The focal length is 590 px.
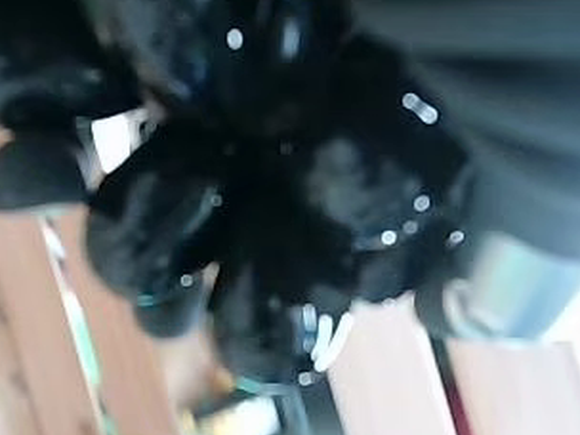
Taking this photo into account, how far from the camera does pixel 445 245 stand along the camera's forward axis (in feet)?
0.286

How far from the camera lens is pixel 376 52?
0.254 feet

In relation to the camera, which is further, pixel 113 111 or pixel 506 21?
pixel 113 111

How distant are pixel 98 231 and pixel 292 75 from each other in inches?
1.38

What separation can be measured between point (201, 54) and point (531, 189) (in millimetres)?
38

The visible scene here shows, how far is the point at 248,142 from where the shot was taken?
0.083m

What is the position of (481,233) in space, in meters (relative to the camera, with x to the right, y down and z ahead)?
(0.024, 0.002, 0.078)

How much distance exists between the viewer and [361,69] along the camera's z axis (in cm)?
7.7

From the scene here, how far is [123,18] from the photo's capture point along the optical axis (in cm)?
7.0

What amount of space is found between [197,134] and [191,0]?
20 millimetres

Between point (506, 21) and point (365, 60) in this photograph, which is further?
point (365, 60)

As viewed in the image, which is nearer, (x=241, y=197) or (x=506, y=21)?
(x=506, y=21)

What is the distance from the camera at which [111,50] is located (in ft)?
0.257

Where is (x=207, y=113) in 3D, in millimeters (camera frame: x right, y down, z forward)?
(-10, -12, 76)

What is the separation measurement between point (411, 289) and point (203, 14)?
0.049m

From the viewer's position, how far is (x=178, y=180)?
8.3 cm

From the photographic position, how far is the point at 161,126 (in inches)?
3.35

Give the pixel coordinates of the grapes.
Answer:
(229, 212)
